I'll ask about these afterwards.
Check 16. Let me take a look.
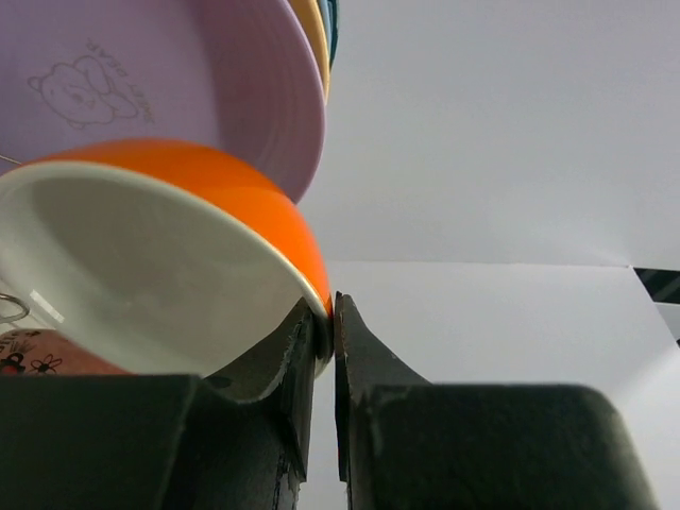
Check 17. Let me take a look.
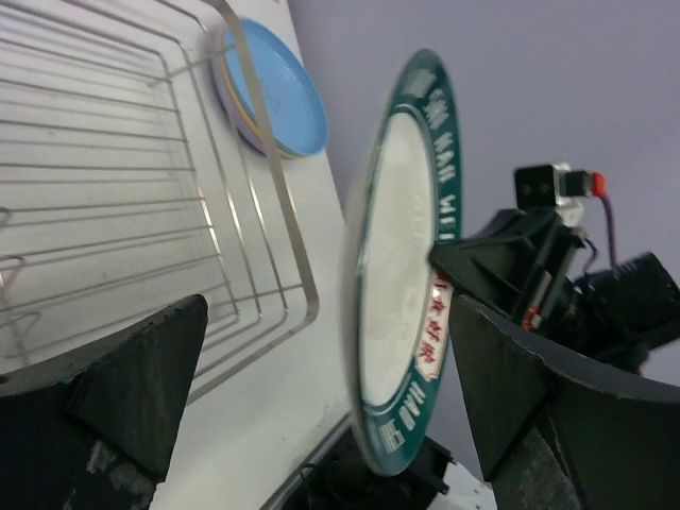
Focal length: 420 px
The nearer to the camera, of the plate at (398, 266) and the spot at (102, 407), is the spot at (102, 407).
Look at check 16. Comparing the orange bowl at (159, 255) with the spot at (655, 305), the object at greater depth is the spot at (655, 305).
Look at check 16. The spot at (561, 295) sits 92.7 cm from the camera.
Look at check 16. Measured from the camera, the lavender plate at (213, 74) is 17.1 cm away.
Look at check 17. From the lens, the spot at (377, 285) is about 22.6 cm away.
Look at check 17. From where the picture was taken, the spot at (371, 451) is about 17.5 cm away.
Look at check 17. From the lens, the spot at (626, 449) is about 6.3 cm away.
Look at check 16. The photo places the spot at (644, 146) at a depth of 68.3 cm.
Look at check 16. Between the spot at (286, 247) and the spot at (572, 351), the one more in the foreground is the spot at (286, 247).
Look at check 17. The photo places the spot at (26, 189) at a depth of 29.3 cm.
